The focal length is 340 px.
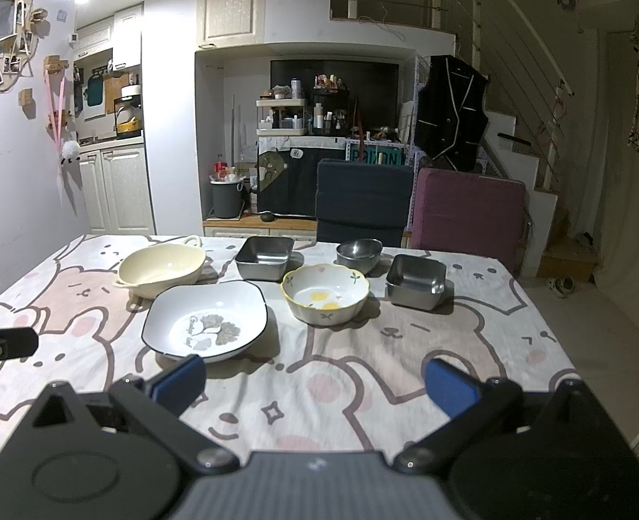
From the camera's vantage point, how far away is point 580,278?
7.178ft

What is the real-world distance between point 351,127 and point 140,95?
1.475m

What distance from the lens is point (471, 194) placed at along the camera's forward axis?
1.783 metres

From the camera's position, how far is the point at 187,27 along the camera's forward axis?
1.600 meters

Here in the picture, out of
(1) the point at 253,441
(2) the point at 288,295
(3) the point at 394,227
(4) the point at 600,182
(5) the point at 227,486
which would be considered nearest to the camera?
(5) the point at 227,486

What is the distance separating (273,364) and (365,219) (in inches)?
35.28

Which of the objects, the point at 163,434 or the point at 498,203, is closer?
the point at 163,434

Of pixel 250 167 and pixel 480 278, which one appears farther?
pixel 250 167

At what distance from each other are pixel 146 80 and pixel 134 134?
1.400ft

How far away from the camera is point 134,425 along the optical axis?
0.207 ft

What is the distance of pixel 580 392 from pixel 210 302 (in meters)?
0.528

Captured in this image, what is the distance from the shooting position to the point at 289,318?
0.514 metres

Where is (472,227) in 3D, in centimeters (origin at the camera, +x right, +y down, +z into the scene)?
(89.7, -20.3, 185.4)

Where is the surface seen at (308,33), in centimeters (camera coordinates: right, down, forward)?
(-5.9, -130.1, 163.0)

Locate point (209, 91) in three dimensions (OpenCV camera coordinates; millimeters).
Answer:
(-764, -1199, 2100)

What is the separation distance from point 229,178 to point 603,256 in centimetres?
309.2

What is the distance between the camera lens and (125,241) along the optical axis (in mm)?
792

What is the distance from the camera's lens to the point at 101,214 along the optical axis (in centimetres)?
220.6

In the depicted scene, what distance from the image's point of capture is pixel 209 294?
1.744 feet

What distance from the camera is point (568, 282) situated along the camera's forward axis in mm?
2067

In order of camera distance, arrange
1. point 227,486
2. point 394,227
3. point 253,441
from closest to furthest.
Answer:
point 227,486 < point 253,441 < point 394,227

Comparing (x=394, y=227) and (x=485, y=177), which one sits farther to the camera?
(x=485, y=177)

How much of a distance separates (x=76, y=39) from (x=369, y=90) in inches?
89.85
